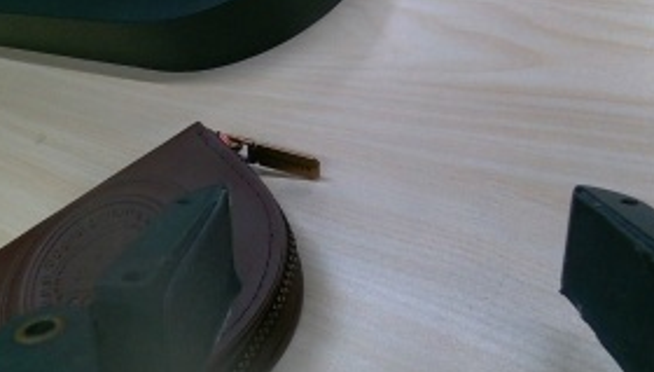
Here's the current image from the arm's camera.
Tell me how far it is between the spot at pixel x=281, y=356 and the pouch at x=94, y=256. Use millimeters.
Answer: ~63mm.
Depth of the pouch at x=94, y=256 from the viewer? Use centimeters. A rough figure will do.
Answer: ~15cm.
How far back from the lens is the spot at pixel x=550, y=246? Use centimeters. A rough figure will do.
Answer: ~14cm.
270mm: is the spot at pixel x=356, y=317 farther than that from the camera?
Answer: No.
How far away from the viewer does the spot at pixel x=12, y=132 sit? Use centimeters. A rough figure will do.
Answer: ~25cm.
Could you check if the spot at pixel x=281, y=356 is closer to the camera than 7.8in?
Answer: Yes.
